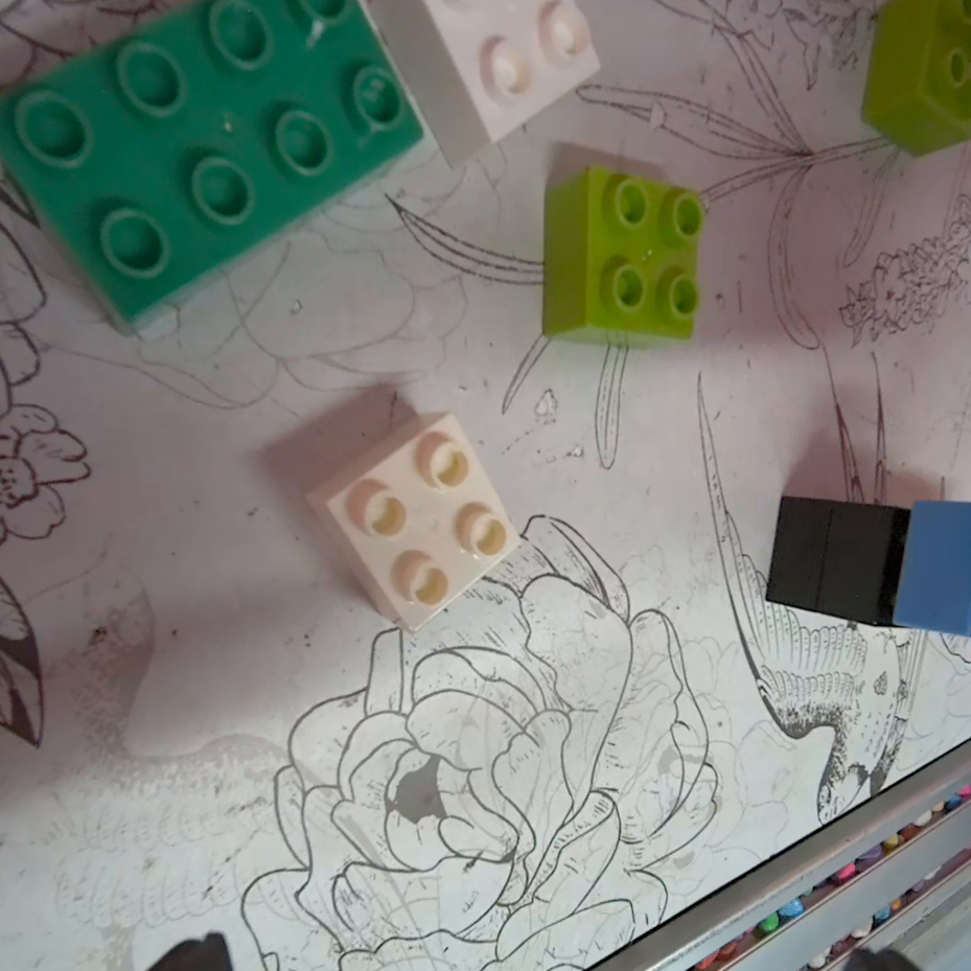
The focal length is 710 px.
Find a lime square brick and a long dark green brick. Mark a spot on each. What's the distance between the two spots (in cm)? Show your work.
Lime square brick: pixel (621, 250), depth ≈ 15.7 cm
Long dark green brick: pixel (202, 135), depth ≈ 11.4 cm
Difference across the image ≈ 7.2 cm
Depth difference = 15.7 − 11.4 = 4.3 cm
Distance = √(difference across the image² + depth difference²) = √(7.2² + 4.3²) = 8.4 cm
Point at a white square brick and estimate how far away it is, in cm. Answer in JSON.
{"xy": [484, 50], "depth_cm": 13.4}
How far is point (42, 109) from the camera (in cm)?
10.3
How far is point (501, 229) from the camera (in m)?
0.162
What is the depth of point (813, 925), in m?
0.267
